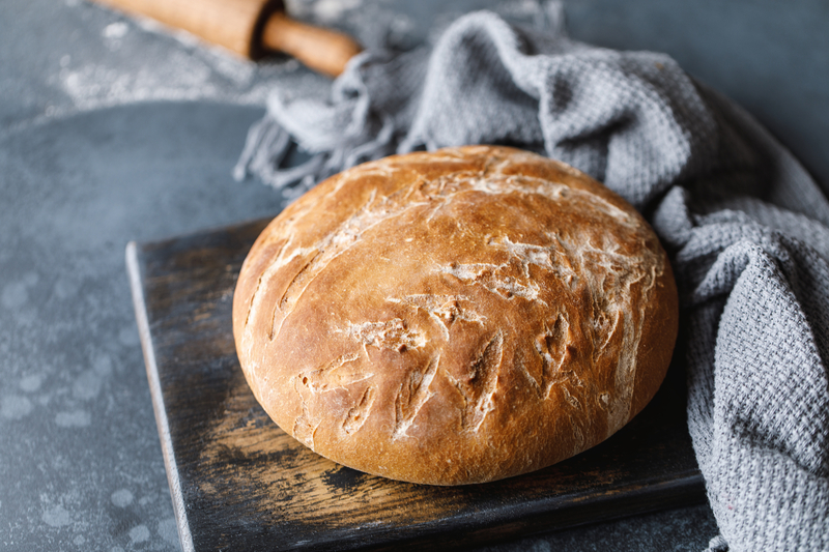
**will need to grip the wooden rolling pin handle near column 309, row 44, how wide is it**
approx. 31mm

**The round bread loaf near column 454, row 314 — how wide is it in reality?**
approx. 218mm

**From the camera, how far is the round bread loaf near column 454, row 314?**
approx. 434mm

